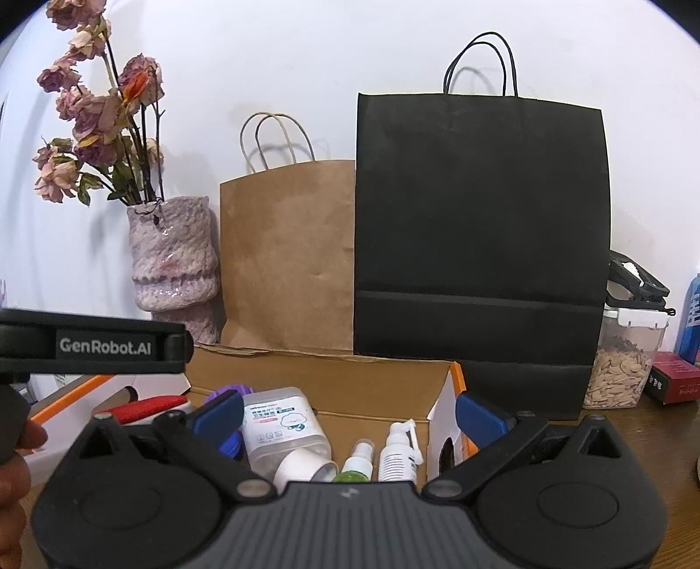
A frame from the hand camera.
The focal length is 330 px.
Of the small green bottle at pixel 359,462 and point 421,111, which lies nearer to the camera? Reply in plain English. The small green bottle at pixel 359,462 is closest.
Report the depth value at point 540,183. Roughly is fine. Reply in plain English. It's about 0.24 meters away.
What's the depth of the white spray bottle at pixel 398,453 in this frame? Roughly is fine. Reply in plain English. The white spray bottle at pixel 398,453 sits about 0.22 meters away.
